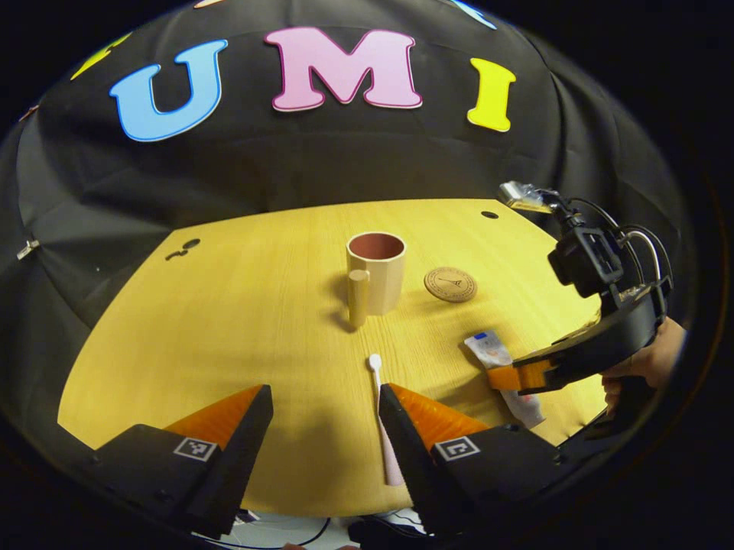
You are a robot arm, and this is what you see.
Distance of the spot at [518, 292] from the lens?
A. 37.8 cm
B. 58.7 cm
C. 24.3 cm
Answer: A. 37.8 cm
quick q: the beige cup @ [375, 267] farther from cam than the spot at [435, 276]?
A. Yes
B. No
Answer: B. No
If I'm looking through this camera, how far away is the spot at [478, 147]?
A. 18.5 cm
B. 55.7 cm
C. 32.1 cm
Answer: B. 55.7 cm
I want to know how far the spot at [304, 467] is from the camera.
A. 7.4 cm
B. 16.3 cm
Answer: B. 16.3 cm
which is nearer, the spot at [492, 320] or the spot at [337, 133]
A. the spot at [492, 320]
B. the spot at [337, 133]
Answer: A. the spot at [492, 320]
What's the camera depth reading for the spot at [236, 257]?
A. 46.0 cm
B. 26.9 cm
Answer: A. 46.0 cm
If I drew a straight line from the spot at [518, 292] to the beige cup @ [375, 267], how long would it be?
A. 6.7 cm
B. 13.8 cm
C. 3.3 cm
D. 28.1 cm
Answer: D. 28.1 cm
